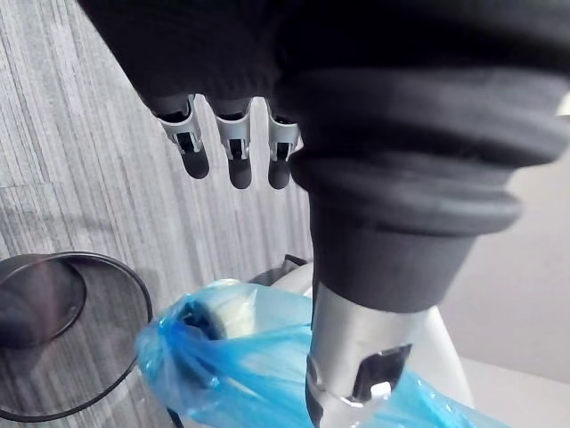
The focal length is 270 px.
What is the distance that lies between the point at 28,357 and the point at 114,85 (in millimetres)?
531

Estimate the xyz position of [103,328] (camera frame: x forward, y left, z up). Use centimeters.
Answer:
(52.0, 36.0, -20.3)

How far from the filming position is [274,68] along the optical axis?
6.2 cm

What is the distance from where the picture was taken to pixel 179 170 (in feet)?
2.214

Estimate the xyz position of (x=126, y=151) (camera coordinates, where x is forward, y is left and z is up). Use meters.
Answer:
(0.571, 0.347, 0.153)

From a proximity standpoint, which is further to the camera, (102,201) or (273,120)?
(102,201)

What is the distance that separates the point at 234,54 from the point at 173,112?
0.197 ft

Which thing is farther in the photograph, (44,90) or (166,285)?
(166,285)

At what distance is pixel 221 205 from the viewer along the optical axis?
0.787 meters

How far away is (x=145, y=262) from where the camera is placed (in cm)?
62.6

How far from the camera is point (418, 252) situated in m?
0.065

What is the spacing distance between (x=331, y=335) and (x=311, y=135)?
0.060m

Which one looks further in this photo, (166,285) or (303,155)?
(166,285)

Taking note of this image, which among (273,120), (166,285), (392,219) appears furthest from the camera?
(166,285)

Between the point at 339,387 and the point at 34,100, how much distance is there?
630 mm

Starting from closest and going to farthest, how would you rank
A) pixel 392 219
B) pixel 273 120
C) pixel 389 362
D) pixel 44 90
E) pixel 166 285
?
pixel 392 219, pixel 389 362, pixel 273 120, pixel 44 90, pixel 166 285

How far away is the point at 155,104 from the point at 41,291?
22.35 inches

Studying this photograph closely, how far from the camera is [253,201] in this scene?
88.9 cm

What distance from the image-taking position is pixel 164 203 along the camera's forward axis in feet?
2.127

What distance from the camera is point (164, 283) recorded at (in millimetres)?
667

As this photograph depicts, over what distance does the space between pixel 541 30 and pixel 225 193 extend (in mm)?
797

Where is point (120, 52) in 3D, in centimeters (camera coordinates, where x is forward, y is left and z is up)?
(7.2, 4.6, 4.6)

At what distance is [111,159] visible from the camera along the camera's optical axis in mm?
551
